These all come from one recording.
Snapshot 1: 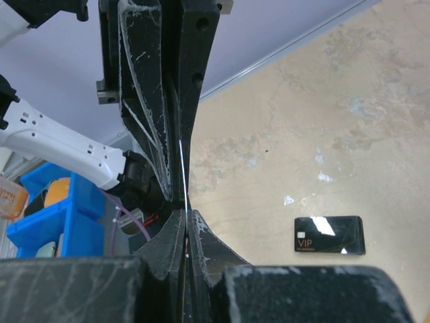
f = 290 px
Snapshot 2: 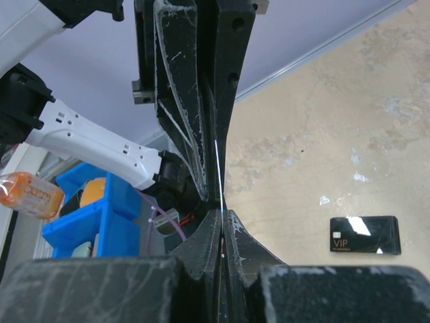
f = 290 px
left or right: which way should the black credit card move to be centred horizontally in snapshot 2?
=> Left
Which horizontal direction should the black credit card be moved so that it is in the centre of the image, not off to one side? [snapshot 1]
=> Left
